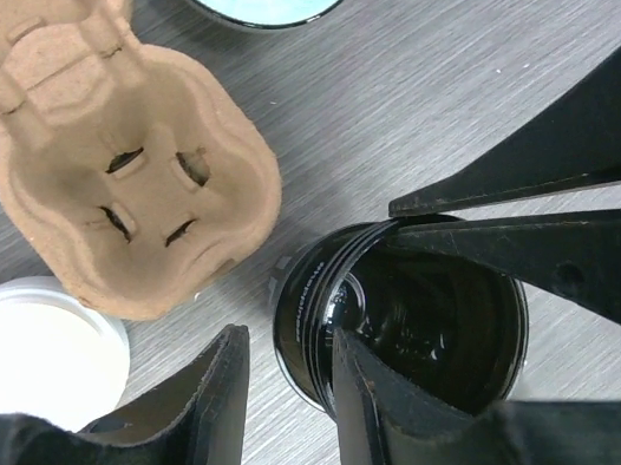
Query: Along the tool's pointing axis, how far past the tip is the white lid seen at <24, 348>?
Result: I'd say 4.0 cm.
Query: how far do the fingers have to go forward to get to the brown cardboard cup carrier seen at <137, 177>
Result: Approx. 10.8 cm.
Query: You're trying to reach the brown cardboard cup carrier. Move left or right?
Result: Left, that's it.
Query: side-to-side offset of the white lid seen at <24, 348> from fingertips
Result: Best guess: 13.4 cm to the left.
